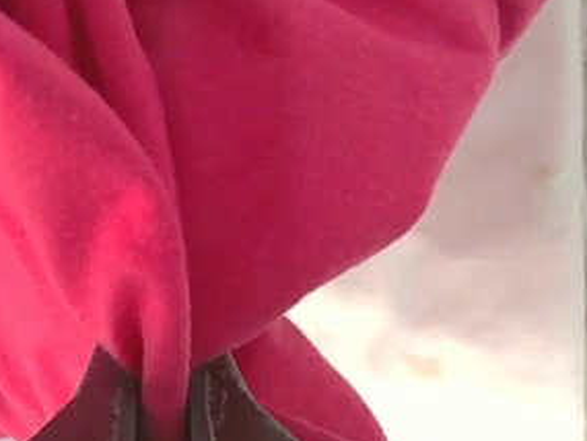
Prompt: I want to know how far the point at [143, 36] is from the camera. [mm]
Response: About 119 millimeters.

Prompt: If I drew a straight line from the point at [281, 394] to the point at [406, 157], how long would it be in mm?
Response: About 46 millimeters.

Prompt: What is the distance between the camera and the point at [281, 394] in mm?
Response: About 141 millimeters.

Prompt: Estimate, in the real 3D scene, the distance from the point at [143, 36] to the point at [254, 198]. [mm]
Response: About 30 millimeters.

